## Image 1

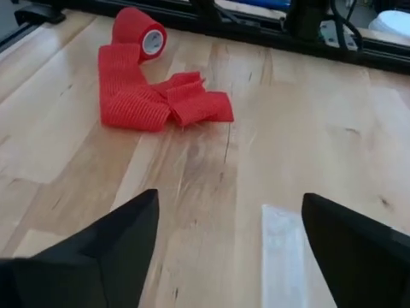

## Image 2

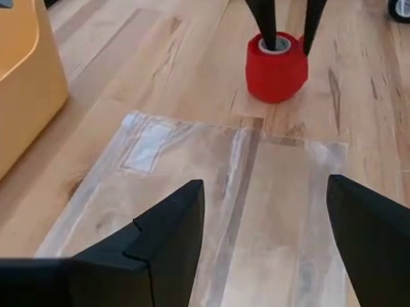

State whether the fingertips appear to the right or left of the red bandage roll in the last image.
Left

